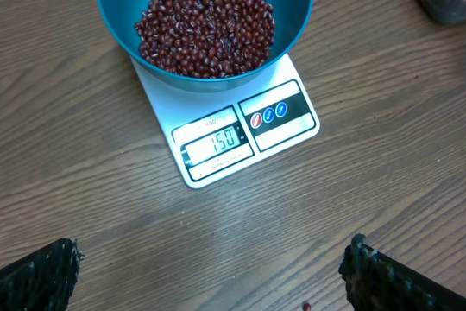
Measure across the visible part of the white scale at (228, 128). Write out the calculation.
True size ≈ 15.2 cm
Edge pixels: (160, 126), (294, 67)
Size in pixels = √((294 - 160)² + (126 - 67)²) = 146 px
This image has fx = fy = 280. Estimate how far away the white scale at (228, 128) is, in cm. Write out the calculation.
Depth = focal length × true size / size in pixels = 280 × 15.2 / 146 = 29.2 cm
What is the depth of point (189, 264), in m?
0.273
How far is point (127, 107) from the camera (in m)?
0.298
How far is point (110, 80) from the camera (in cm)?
30.2
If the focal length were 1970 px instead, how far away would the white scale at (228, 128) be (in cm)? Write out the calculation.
Depth = focal length × true size / size in pixels = 1970 × 15.2 / 146 = 205.1 cm
